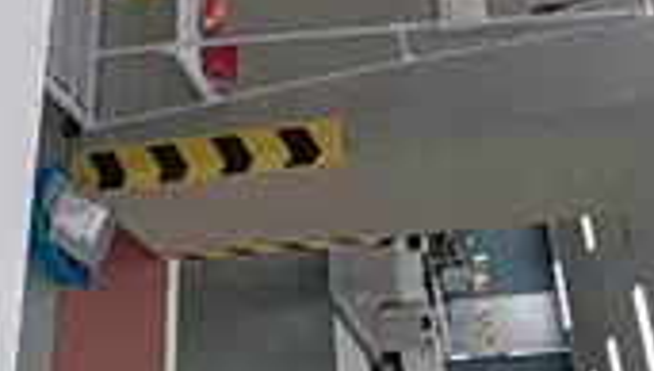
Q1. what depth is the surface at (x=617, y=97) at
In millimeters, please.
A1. 2137 mm

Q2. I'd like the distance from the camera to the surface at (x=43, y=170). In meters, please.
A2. 2.148 m

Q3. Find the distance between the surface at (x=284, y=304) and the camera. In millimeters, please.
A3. 5181 mm

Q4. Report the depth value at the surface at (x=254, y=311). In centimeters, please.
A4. 440.5 cm

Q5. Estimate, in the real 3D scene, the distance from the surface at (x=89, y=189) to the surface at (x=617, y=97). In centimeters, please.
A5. 146.1 cm

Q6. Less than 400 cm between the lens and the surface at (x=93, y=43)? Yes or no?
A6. Yes

